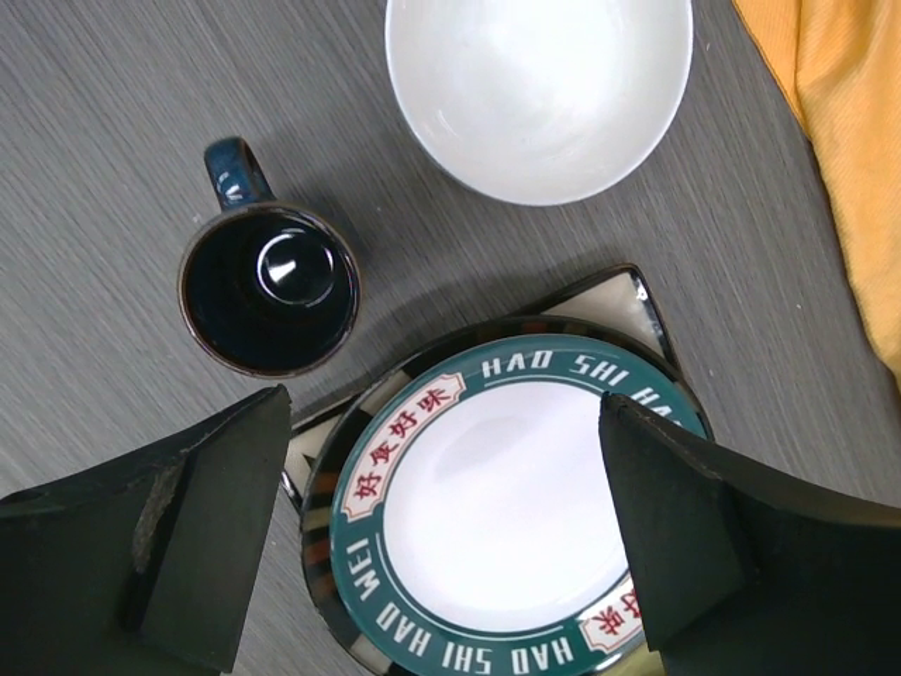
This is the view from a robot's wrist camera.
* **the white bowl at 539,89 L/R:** right
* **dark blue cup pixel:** 268,289
